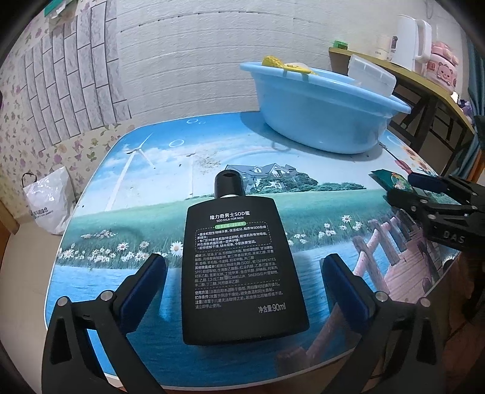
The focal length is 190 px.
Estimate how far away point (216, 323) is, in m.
0.069
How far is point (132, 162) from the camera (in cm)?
20.3
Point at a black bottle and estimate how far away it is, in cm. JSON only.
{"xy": [241, 292], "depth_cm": 8.0}
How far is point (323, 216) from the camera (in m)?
0.143
